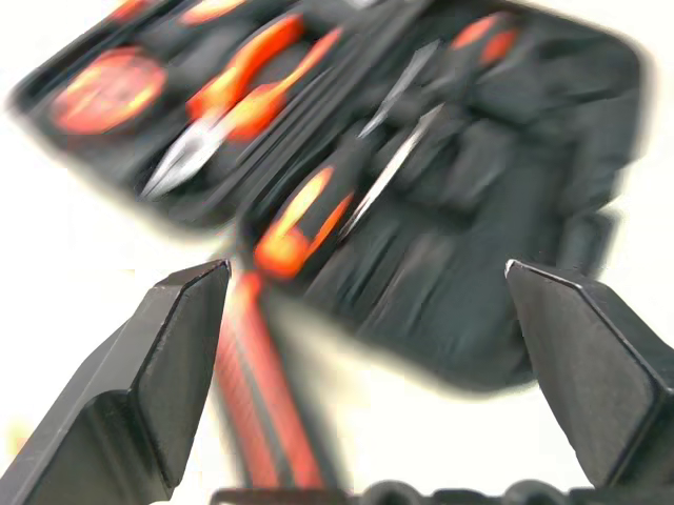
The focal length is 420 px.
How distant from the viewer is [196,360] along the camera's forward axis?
79mm

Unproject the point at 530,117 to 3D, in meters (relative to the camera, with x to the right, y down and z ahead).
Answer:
(0.102, -0.072, 0.219)

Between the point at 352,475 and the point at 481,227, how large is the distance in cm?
12.0

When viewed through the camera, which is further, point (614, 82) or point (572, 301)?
point (614, 82)

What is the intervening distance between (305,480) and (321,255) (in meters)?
0.084

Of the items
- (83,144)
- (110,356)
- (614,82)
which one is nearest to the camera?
(110,356)

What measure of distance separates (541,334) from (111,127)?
206mm

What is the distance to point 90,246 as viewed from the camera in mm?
198

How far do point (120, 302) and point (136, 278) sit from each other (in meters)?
0.013

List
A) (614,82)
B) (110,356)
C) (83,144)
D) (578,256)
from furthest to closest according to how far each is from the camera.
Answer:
(614,82) → (83,144) → (578,256) → (110,356)

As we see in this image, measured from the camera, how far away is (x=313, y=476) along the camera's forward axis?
0.138m

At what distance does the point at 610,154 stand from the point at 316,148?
5.44 inches

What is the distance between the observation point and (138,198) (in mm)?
179

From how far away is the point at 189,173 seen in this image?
7.50 inches

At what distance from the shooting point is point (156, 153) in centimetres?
19.7

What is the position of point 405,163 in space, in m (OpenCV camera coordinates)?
(0.033, -0.043, 0.200)

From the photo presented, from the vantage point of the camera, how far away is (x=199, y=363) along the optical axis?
81mm

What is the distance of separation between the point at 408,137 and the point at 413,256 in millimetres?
68

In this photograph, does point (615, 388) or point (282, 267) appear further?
point (282, 267)

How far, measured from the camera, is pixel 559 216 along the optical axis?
0.620 ft

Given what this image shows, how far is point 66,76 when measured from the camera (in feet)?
0.721

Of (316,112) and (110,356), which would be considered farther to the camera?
(316,112)

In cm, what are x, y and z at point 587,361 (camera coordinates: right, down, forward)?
(4.3, 1.9, 7.1)
